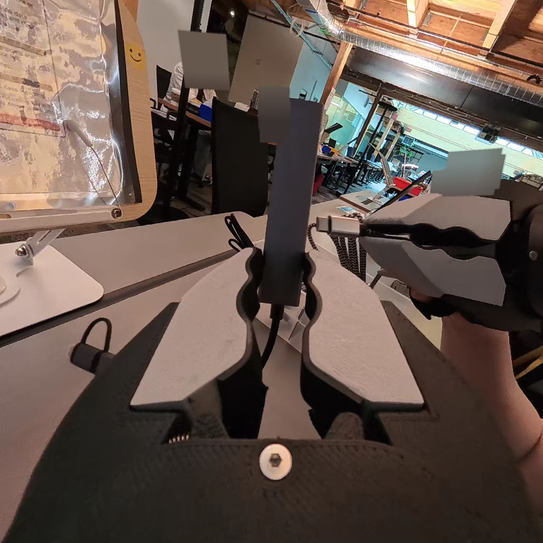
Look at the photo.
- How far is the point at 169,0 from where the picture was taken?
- I'd estimate 419.1 cm.
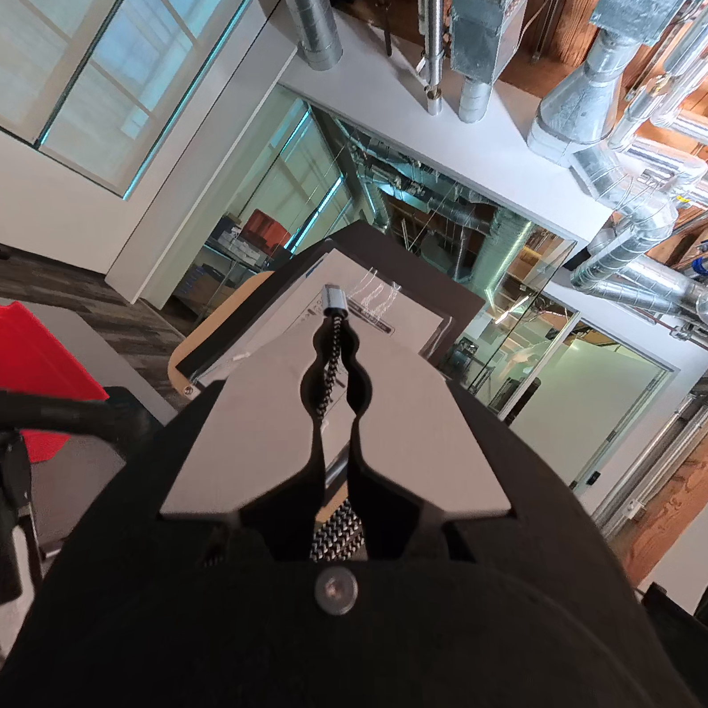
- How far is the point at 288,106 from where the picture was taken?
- I'd estimate 329.5 cm.
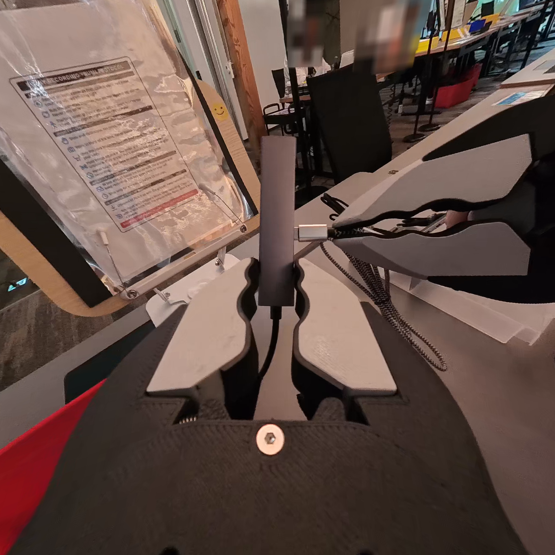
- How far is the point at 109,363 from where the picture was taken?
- I'd estimate 41.7 cm.
